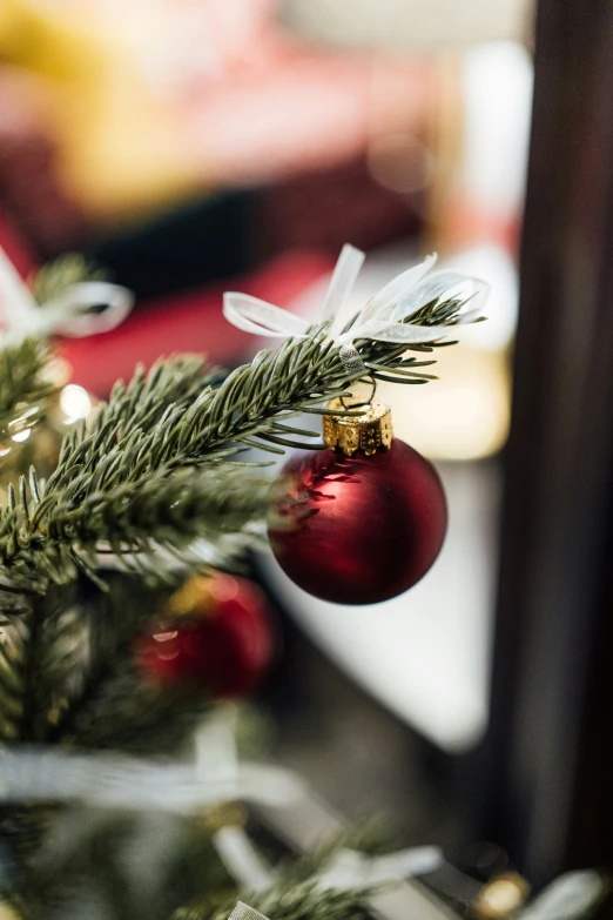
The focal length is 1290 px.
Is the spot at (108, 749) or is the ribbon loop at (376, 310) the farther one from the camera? It's the spot at (108, 749).
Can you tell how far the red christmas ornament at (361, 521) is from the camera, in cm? Approximately 42.5 centimetres.
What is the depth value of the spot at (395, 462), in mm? It's about 439 millimetres away.
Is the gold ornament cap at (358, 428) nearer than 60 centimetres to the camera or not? Yes.
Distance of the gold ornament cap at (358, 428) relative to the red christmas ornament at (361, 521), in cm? 3.2 centimetres
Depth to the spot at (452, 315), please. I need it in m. Roughly 0.428 metres from the viewpoint.
